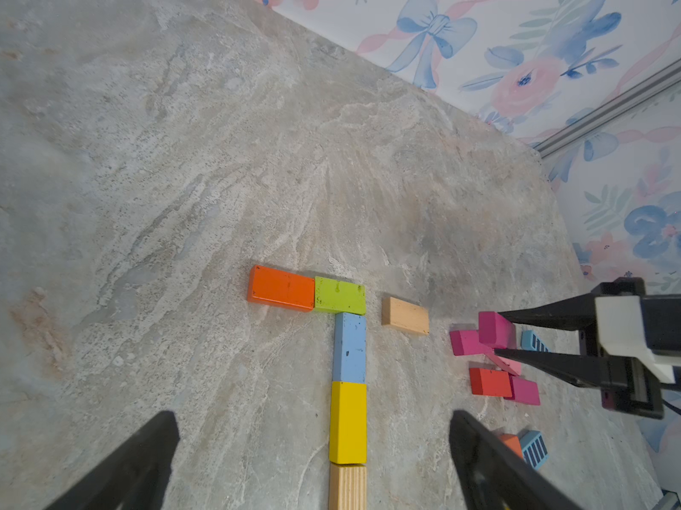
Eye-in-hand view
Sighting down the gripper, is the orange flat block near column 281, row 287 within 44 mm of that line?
no
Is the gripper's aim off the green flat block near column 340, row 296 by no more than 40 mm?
no
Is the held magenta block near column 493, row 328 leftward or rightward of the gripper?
right
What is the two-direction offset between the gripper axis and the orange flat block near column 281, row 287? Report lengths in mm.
29 to the left; 49 down
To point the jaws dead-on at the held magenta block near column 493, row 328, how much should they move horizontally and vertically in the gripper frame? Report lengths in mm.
171 to the right; 89 down
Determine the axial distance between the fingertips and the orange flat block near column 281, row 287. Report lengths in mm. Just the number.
157
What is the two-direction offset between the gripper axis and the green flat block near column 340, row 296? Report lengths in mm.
26 to the right; 71 down
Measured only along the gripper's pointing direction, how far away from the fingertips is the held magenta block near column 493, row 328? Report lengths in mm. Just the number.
152
